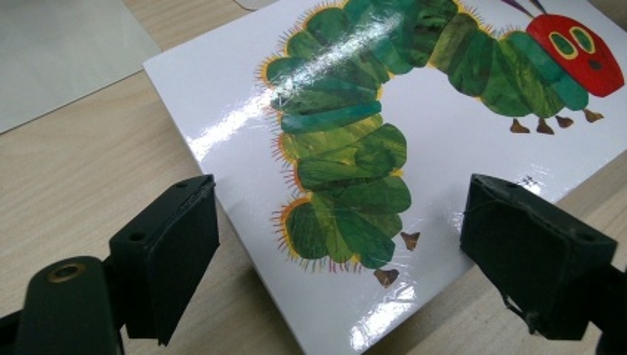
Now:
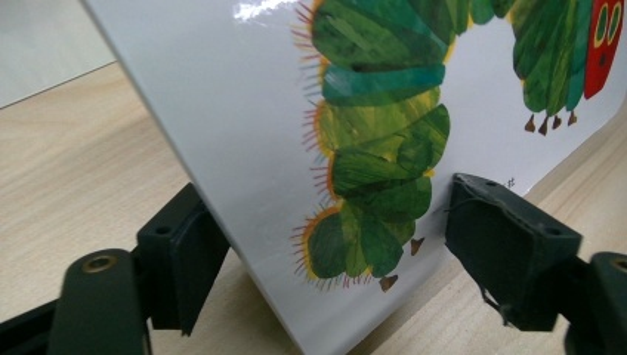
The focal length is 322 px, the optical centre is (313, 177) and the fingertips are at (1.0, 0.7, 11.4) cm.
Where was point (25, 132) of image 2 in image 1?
[49, 145]
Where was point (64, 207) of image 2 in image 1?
[81, 222]
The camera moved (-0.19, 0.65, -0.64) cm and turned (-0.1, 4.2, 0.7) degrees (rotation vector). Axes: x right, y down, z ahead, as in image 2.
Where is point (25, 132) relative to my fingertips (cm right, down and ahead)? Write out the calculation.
In image 1: (49, 145)
Lens distortion: small
Without the rotation = (49, 145) rotated by (0.1, -4.2, -0.7) degrees = (6, 146)
Parallax in x = 6 − 25 = -19 px
Pixels from centre = 6 − 313 = -307 px
Depth = (focal length × move right − pixels from centre × move ahead) / parallax = (322 × (-0.19) − (-307) × (-0.64)) / (-19) = (-61.18 − 196.48) / (-19) = -257.66 / (-19) = 13.6 cm
Right of the camera = (x − centre x) × depth / focal length = (25 − 313) × 13.6 / 322 = -12.2 cm
Down from the camera = (y − centre y) × depth / focal length = (132 − 177) × 13.6 / 322 = -1.9 cm
From the fingertips = (right, down, depth) − fingertips = (-12.2, -1.9, 13.6) − (1.0, 0.7, 11.4) = (-13.2, -2.6, 2.2) cm
Between the fingers? no
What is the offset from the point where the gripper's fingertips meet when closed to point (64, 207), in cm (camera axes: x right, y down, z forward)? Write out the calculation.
In image 1: (81, 222)
Lens distortion: small
Without the rotation = (81, 222) rotated by (0.1, -4.2, -0.7) degrees = (44, 227)
Parallax in x = 44 − 64 = -20 px
Pixels from centre = 44 − 313 = -269 px
Depth = (focal length × move right − pixels from centre × move ahead) / parallax = (322 × (-0.19) − (-269) × (-0.64)) / (-20) = (-61.18 − 172.16) / (-20) = -233.34 / (-20) = 11.7 cm
Right of the camera ≈ -9.2 cm
Down from the camera ≈ 1.1 cm
From the fingertips = (right, down, depth) − fingertips = (-9.2, 1.1, 11.7) − (1.0, 0.7, 11.4) = (-10.2, 0.4, 0.3) cm
Between the fingers? no
